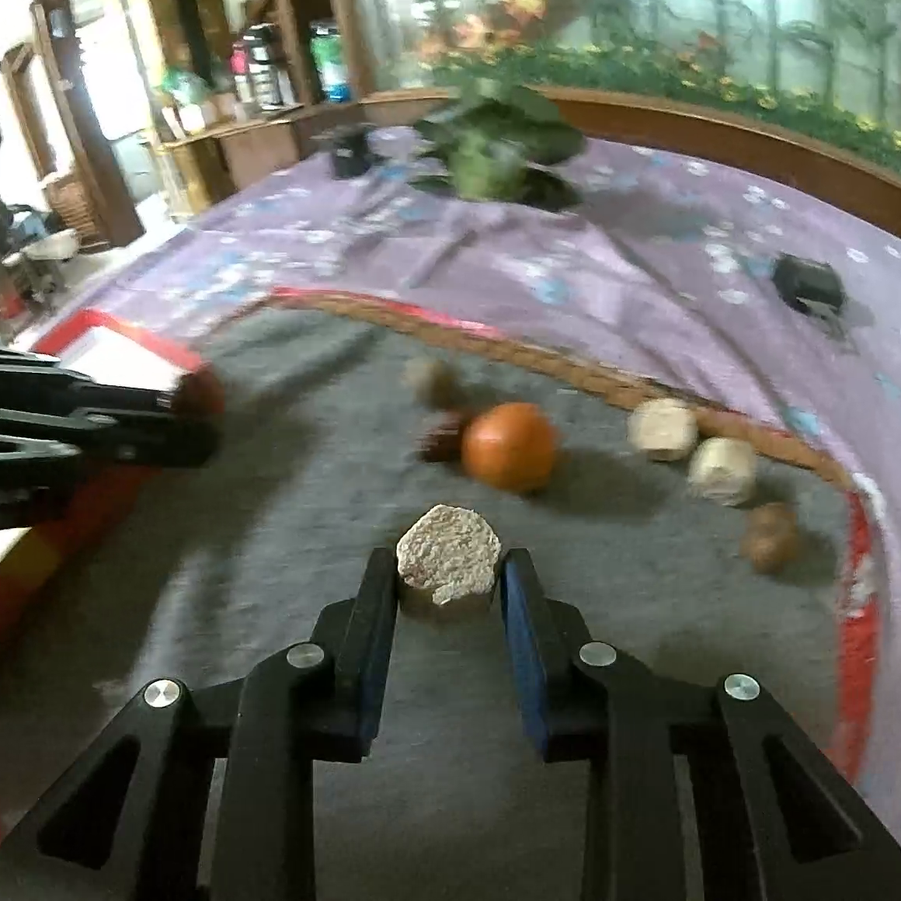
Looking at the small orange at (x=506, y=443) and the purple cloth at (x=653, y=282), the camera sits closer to the small orange.
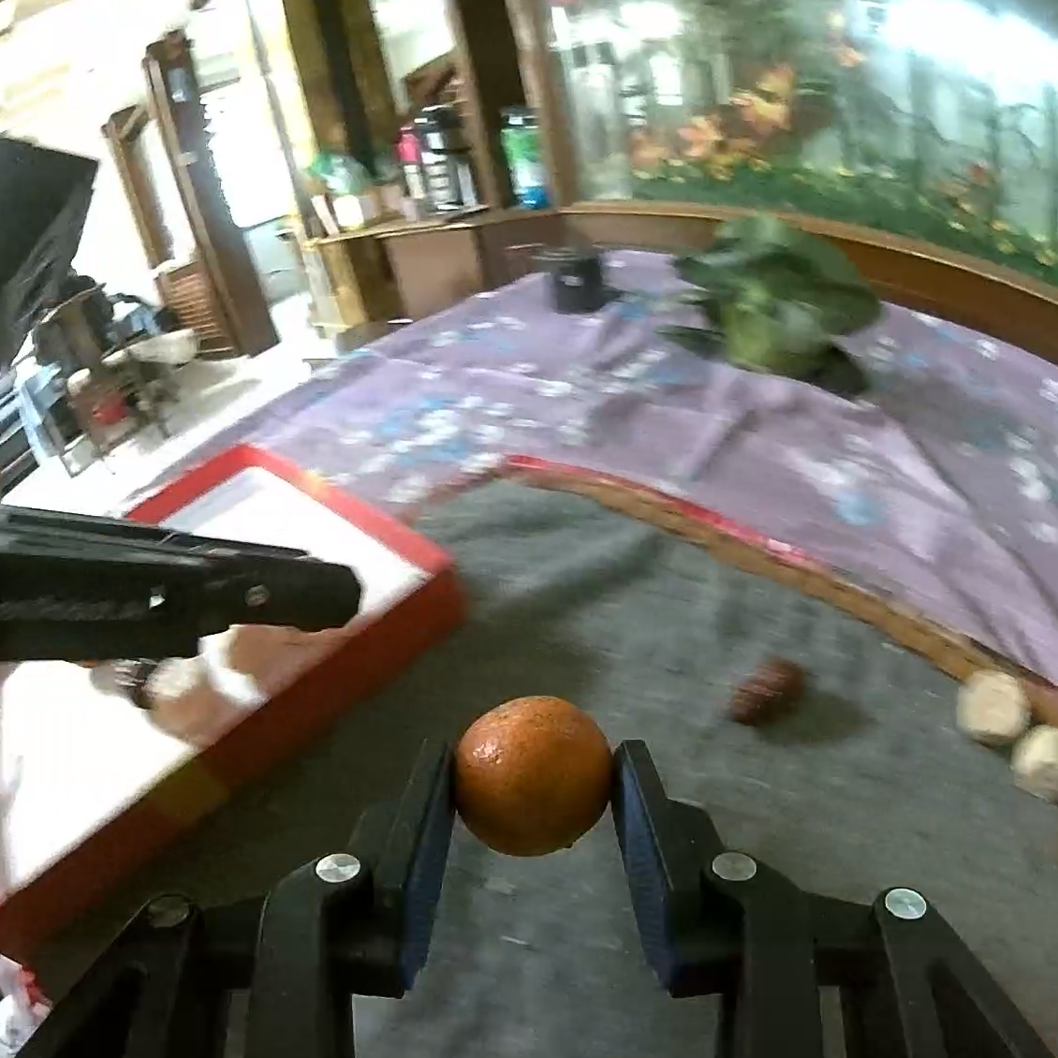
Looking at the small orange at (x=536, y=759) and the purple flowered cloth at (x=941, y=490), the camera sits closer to the small orange.
